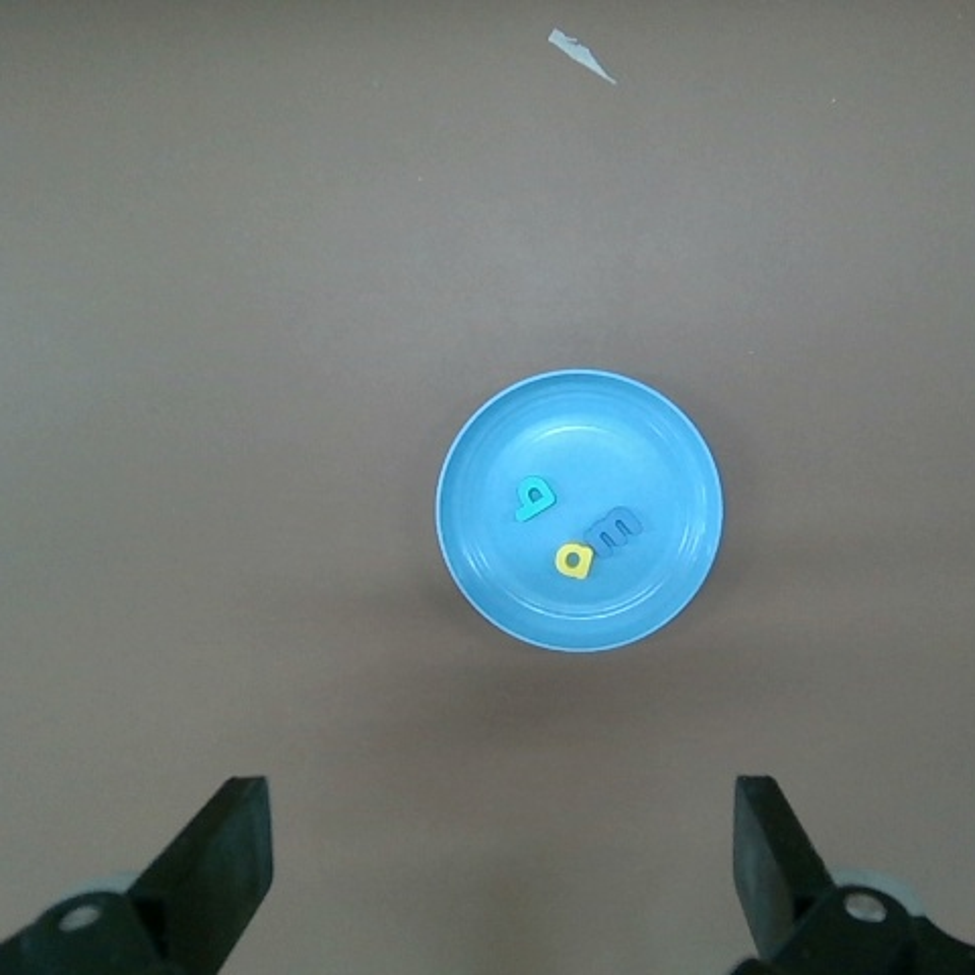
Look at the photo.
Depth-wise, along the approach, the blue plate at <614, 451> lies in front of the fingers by 400 mm.
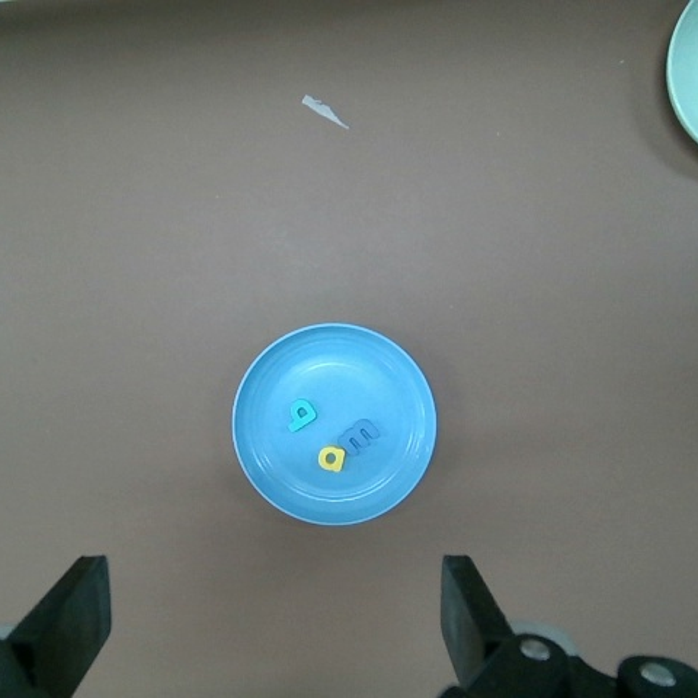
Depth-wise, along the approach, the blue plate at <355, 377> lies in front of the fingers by 400 mm.
